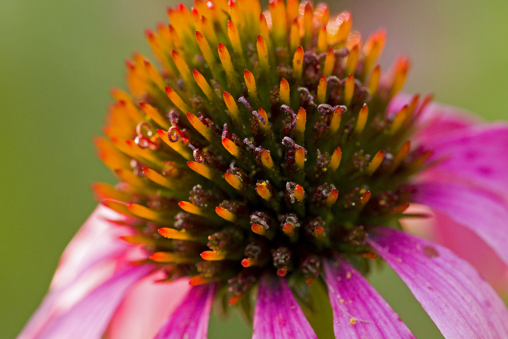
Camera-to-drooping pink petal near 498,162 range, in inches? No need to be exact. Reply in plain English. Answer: Roughly 3 inches from the viewpoint.
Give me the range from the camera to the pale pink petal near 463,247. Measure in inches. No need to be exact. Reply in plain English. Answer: Around 4 inches.
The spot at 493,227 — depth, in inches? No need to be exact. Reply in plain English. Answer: That's 3 inches.
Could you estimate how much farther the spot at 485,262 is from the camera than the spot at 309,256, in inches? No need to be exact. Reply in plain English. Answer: My estimate is 1 inch.
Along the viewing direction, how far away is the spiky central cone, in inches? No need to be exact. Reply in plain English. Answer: About 3 inches from the camera.
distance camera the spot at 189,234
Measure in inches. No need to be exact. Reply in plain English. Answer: I'd estimate 3 inches.
